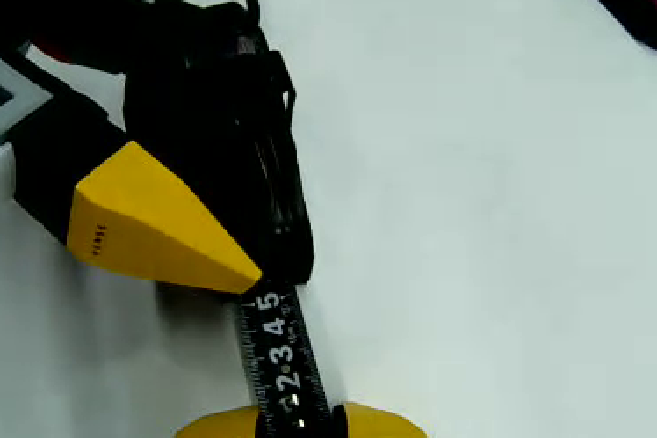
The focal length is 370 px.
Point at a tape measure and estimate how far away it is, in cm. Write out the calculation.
Pixel: (280, 361)
Edge pixels: (246, 373), (314, 354)
Apparent size = sqrt((314 - 246)^2 + (373 - 354)^2) = 71 px
True size: about 2.2 cm
Depth = focal length * true size / apparent size = 370 * 2.2 / 71 = 11.5 cm
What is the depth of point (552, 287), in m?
0.13
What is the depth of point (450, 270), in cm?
14.0
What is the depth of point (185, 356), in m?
0.14
